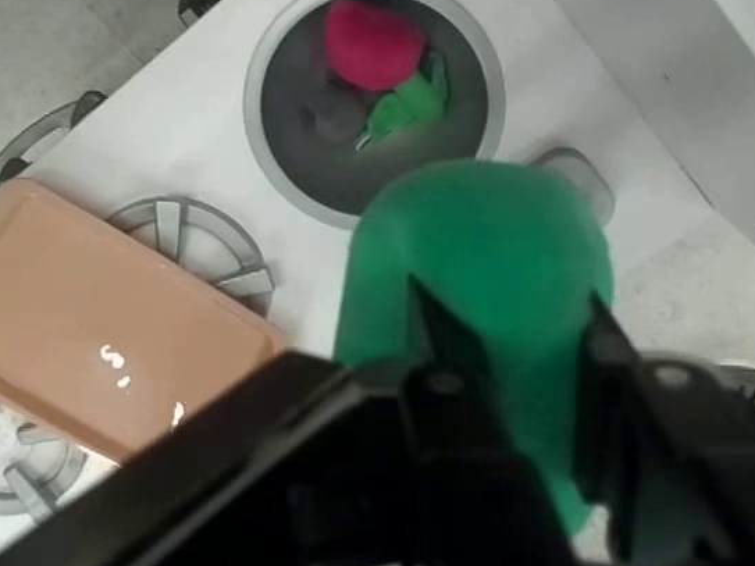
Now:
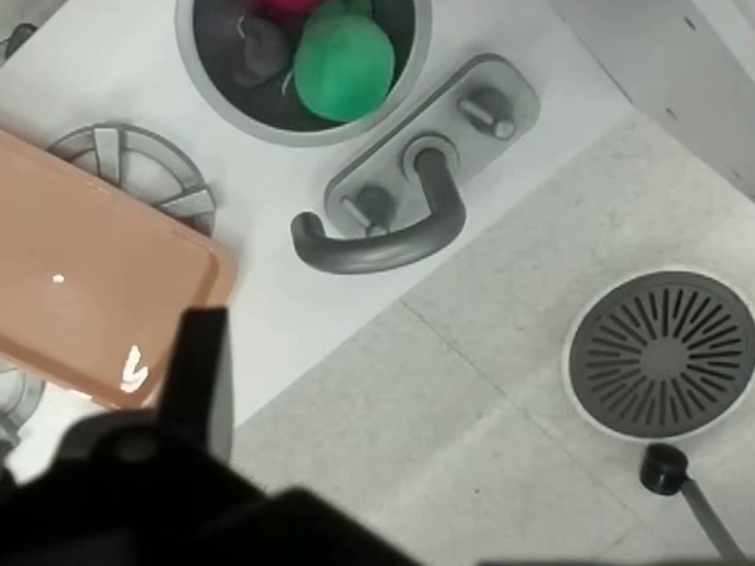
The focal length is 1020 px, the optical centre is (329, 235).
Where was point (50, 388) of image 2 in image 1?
[92, 459]
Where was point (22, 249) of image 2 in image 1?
[75, 319]
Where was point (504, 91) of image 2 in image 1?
[579, 186]
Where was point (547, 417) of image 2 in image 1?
hidden
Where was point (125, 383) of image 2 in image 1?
hidden
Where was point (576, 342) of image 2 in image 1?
hidden
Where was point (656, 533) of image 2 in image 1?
out of view
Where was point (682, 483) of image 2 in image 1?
out of view
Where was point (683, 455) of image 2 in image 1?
hidden
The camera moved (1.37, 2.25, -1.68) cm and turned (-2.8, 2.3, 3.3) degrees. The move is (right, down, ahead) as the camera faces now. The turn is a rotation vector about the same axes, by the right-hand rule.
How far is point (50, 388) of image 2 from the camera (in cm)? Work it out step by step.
Same point in image 1: (92, 459)
Lens distortion: small
Without the rotation = (92, 459) rotated by (2.8, -2.3, -3.3) degrees = (63, 424)
Disparity in y = 424 - 388 = 36 px
Pixels from centre = 424 - 235 = 189 px
Depth = (focal length · move down - pixels from centre · move ahead) / disparity = (1020 · 2.25 - 189 · (-1.68)) / 36 = (2295 - (-317.52)) / 36 = 2612.52 / 36 = 72.6 cm
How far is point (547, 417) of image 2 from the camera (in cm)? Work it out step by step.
Same point in image 1: hidden, so can't triangulate
Depth ≈ 120.9 cm
